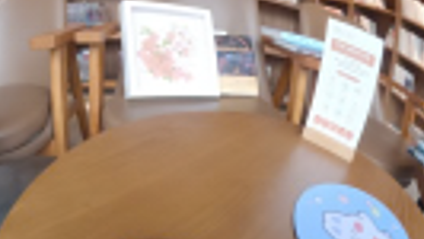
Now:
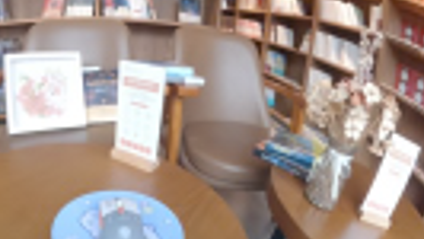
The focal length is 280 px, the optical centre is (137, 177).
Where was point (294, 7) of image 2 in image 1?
[377, 0]
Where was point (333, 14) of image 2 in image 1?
[413, 13]
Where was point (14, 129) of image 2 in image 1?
[135, 90]
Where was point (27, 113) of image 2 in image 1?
[150, 73]
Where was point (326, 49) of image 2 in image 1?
[409, 47]
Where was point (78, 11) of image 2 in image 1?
out of view
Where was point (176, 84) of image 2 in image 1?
hidden
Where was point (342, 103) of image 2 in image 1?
out of view
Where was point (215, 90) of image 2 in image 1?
hidden
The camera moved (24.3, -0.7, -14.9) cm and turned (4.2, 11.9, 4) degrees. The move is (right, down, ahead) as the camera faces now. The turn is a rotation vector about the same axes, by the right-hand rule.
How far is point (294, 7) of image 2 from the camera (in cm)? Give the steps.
In image 1: (377, 0)
Lens distortion: too large to triangulate
Depth by eye ≈ 202.2 cm
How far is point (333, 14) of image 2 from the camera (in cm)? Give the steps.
In image 1: (413, 13)
Lens distortion: too large to triangulate
Depth by eye ≈ 154.6 cm
